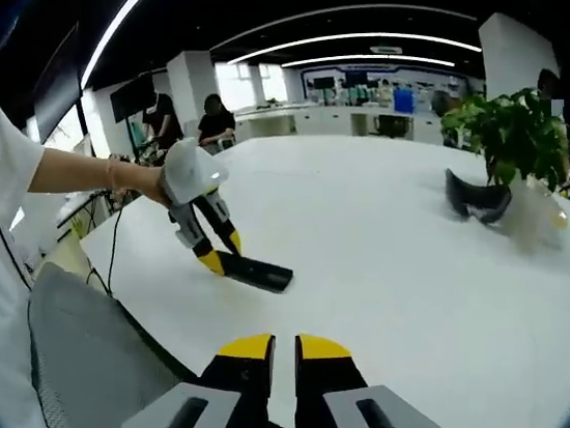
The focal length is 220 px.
**Let me check the distance from the table located at (383,243) to the remote located at (255,270). Report lengths in mm. No need to be exact.**
218 mm

**distance from camera to the point at (209,282) in mm? No need to be exact.**
324 mm

**Tell me how far into the scene the table located at (383,243) sits, measured from the camera. Report lengths in mm. No need to be exact.**
345 mm

**Find how much deeper the point at (277,146) is than the remote located at (255,270) in this image. Report lengths in mm. No need to be exact.**
716 mm

**From this vantage point, how far off is the point at (437,363) in mm? No need to be exact.**
155 mm

**Range to the point at (403,261) in mm? No need to be exact.**
302 mm

**in the picture how much farther away the point at (277,64) is than the point at (189,194)
Report lengths in mm. No need to be exact.**
4484 mm

